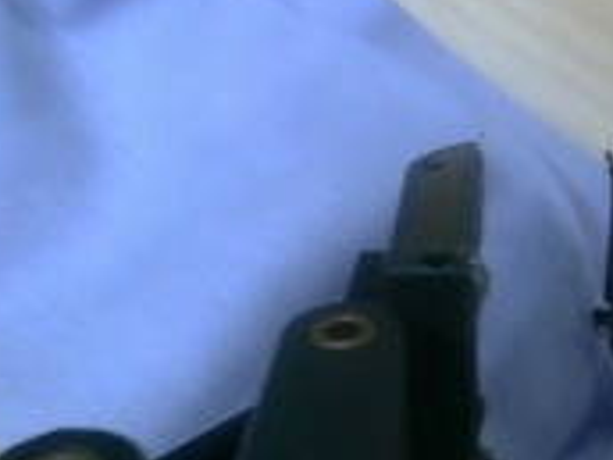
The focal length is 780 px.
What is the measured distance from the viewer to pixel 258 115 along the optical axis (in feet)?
0.424

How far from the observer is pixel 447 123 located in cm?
12.2

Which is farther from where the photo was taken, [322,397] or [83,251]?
[83,251]

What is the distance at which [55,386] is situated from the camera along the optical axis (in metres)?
0.109

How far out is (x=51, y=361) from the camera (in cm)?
11.0

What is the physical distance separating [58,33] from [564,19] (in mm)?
99

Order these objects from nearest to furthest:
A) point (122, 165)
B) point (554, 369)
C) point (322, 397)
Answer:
point (322, 397)
point (554, 369)
point (122, 165)

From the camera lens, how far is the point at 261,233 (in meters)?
0.110

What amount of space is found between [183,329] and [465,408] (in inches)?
1.73

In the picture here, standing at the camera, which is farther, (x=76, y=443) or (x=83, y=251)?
(x=83, y=251)

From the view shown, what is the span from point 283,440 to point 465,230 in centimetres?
3.0

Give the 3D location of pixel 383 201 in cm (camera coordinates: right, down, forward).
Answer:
(1.1, -0.4, 11.0)

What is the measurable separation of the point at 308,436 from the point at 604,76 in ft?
0.361

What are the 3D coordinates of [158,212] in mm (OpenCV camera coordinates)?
(-21, -3, 120)

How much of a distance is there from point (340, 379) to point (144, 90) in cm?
9.4

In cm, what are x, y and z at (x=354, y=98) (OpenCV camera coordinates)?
(0.8, -2.1, 12.6)

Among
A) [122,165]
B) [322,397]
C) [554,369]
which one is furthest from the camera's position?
[122,165]

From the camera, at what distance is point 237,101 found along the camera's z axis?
135 millimetres

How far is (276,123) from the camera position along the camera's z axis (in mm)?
126

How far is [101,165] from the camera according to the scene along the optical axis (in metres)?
0.133

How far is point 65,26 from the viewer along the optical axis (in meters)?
0.160

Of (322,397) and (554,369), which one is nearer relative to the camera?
(322,397)

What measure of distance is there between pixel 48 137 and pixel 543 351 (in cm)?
8.8
